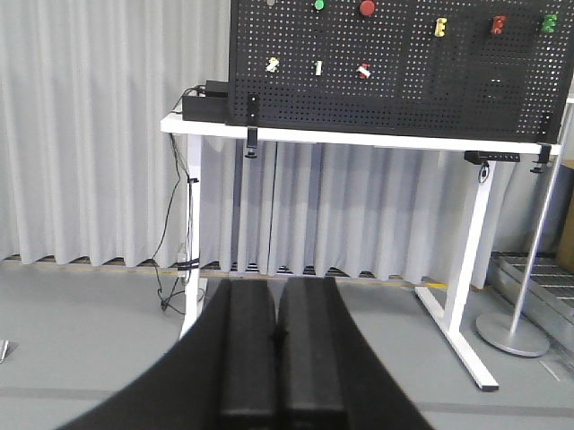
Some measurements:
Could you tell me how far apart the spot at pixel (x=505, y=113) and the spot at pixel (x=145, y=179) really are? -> 148 centimeters
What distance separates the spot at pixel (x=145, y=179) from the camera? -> 205 centimeters
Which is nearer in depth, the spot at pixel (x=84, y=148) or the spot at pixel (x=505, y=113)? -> The spot at pixel (x=505, y=113)
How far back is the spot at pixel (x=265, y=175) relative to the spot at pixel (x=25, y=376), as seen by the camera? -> 61 centimeters
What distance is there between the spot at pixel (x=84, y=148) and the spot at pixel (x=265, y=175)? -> 80 centimeters
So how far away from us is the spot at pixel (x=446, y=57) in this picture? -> 125 centimeters
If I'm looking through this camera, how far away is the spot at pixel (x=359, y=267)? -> 219 centimeters
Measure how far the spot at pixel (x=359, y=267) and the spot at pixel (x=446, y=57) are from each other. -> 120 centimeters
